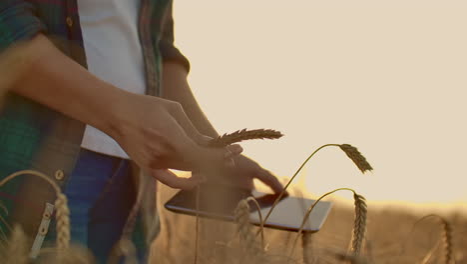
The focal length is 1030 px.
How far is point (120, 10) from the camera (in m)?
1.572
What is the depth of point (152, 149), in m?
1.244
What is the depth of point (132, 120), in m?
1.236
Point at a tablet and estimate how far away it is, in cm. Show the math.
Pixel: (231, 199)
Edge pixels: (171, 199), (326, 215)
Size in the image = sqrt((326 - 171)^2 + (215 - 199)^2) = 156 px
Physical size ≈ 23.0 cm
Depth = focal length * physical size / size in the image = 1030 * 23.0 / 156 = 151.9 cm
